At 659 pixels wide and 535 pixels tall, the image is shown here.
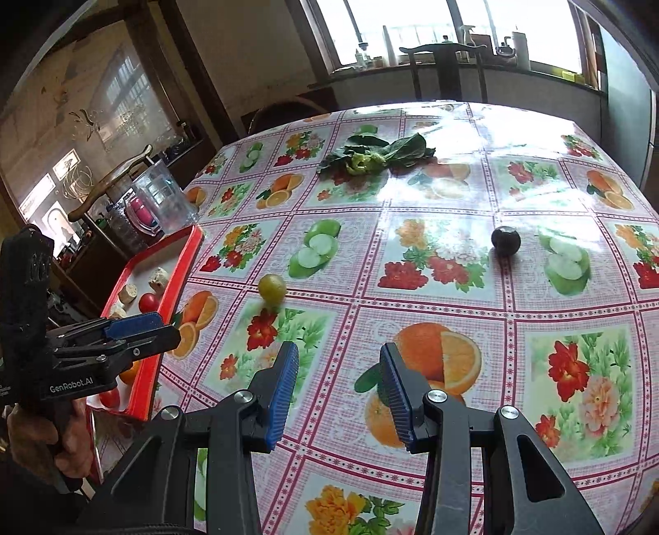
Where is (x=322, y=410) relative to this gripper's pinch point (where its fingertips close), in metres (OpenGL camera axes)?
(-0.010, -0.050, -0.028)

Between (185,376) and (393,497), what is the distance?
21.0cm

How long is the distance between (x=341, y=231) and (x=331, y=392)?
17.1cm

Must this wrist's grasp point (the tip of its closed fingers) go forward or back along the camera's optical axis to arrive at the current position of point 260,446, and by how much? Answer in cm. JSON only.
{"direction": "back", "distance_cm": 6.6}

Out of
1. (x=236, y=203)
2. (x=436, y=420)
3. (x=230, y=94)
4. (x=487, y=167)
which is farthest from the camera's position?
(x=230, y=94)

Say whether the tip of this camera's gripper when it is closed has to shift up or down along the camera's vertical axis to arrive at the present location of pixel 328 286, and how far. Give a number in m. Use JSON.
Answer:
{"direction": "up", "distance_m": 0.034}

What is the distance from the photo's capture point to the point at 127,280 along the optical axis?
0.37 metres

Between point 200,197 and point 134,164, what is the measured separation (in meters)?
0.59

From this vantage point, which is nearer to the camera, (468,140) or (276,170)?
(468,140)

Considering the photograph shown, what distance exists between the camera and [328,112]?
1.41 metres

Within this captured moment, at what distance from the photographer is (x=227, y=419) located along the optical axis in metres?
0.06

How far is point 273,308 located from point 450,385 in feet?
0.54

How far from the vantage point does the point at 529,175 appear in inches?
8.90

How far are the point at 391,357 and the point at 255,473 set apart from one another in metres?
0.13

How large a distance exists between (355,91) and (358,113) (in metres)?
1.18

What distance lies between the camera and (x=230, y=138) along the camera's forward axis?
158.0 cm

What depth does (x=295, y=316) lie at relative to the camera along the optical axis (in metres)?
0.22

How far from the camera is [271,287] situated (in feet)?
0.72

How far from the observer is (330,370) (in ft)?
0.57

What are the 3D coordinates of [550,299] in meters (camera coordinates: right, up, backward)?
(0.166, -0.012, -0.144)

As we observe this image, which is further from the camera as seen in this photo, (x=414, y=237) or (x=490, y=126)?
(x=490, y=126)

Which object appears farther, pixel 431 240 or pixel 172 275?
pixel 172 275

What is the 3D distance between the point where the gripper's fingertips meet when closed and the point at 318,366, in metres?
0.06

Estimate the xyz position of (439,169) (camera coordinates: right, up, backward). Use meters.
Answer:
(0.134, 0.148, -0.286)

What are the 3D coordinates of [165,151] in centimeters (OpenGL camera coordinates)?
(-103.6, 80.1, -112.5)

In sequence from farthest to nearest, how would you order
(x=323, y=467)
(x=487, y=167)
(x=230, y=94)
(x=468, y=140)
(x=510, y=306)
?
(x=230, y=94) → (x=468, y=140) → (x=487, y=167) → (x=510, y=306) → (x=323, y=467)

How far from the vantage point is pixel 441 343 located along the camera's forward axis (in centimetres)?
16.3
